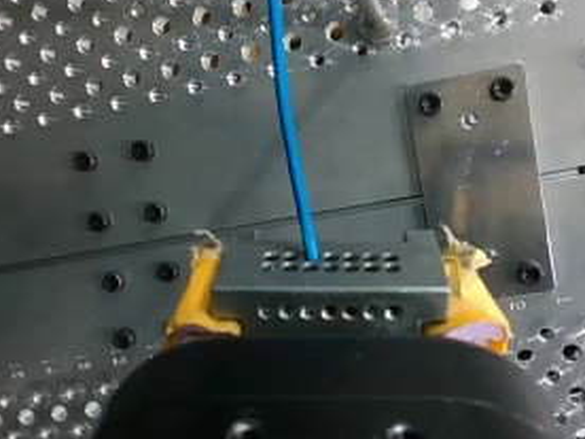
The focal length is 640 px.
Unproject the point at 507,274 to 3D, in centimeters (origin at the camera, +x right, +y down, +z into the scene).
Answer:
(9.7, 2.5, 28.3)

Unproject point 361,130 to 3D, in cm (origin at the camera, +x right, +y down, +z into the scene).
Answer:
(3.3, -4.3, 30.6)

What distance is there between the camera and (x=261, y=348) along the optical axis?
8.7 cm

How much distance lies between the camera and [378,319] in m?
0.112

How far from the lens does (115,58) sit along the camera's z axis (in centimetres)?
33.0

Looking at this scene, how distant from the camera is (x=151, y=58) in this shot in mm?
326

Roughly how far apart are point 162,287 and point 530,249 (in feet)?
0.589

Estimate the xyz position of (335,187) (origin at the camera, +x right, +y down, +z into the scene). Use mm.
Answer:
(21, -15, 310)

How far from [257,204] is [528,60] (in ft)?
0.466

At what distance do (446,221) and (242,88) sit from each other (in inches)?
4.58

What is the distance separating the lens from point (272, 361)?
85mm

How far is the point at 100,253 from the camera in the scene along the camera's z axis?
0.334 m

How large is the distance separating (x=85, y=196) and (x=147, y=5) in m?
0.100

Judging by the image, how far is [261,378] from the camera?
0.268 ft

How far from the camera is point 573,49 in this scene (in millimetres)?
283

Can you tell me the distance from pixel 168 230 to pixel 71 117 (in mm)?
77

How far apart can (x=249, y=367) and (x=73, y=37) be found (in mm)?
294

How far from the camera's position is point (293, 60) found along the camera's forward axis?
0.307 metres
